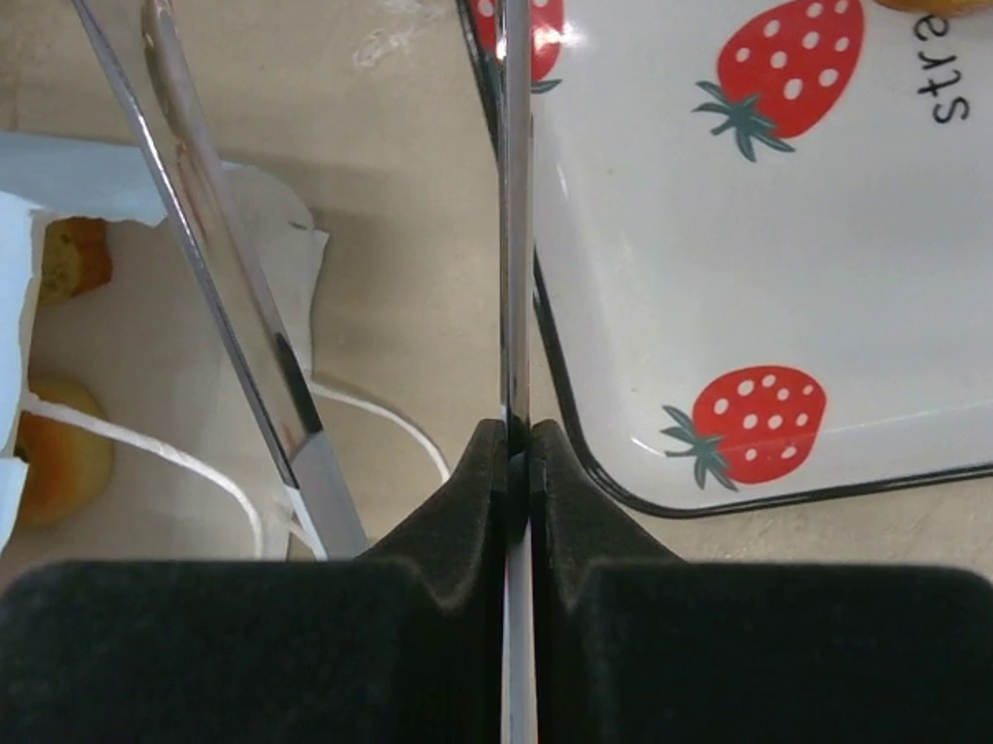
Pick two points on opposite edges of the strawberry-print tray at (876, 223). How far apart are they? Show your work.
Real size: about 17.7 cm
Opposite edges: (870, 0), (870, 489)
Apparent size = 489 - 0 = 489 px
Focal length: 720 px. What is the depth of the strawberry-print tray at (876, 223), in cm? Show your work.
Distance = focal length * real size / apparent size = 720 * 17.7 / 489 = 26.1 cm
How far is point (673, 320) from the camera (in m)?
0.288
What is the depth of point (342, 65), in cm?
32.6
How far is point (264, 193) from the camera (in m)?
0.348
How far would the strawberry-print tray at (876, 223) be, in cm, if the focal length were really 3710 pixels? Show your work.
Distance = focal length * real size / apparent size = 3710 * 17.7 / 489 = 134.3 cm
